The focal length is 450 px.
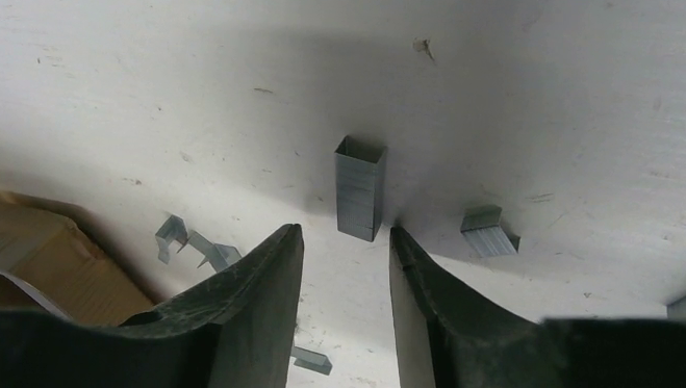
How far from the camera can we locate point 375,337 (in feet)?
0.701

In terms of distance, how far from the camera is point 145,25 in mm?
130

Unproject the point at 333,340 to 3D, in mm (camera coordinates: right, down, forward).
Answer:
(-5, 76, 236)

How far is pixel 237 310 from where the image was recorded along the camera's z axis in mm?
80

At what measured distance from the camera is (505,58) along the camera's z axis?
0.302 feet

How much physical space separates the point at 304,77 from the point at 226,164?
5.8 cm

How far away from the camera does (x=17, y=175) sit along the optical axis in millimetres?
254

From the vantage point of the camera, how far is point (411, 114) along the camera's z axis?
0.113m

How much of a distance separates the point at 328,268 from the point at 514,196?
90 millimetres

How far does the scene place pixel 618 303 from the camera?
0.129 metres

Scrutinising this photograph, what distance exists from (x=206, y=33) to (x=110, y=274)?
191mm

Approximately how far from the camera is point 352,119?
0.400 feet

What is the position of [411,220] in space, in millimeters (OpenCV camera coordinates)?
(22, 8, 142)

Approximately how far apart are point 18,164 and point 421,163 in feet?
0.747

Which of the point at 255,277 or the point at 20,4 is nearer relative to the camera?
the point at 255,277

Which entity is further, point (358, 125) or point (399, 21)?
point (358, 125)

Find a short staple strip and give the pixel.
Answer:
(359, 188)

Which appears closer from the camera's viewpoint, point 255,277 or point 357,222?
point 255,277
